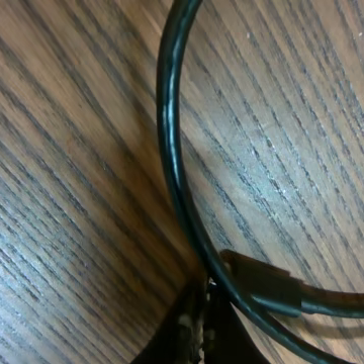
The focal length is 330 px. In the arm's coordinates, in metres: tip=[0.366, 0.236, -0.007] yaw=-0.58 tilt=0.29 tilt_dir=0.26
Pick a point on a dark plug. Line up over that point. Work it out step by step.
Dark plug: pixel (263, 289)
Going straight down, the gripper lands at: (199, 292)
Offset right in the picture ≈ 0.019 m
Offset up in the picture ≈ 0.003 m
Picture right, in the arm's axes = (cos(yaw), sin(yaw)) = (cos(-0.58), sin(-0.58)) = (0.836, -0.548)
Picture up, in the arm's axes = (-sin(yaw), cos(yaw)) = (0.548, 0.836)
Move = offset right × picture right + offset up × picture up = 0.019 × (0.836, -0.548) + 0.003 × (0.548, 0.836) = (0.018, -0.008) m
Goal = tip + move = (0.366, 0.236) + (0.018, -0.008) = (0.384, 0.228) m
Length of the move = √(0.018² + (-0.008)²) = 0.01970 m
Lined up before moving (within 0.02 m)? 0.01970 < 0.02, so yes
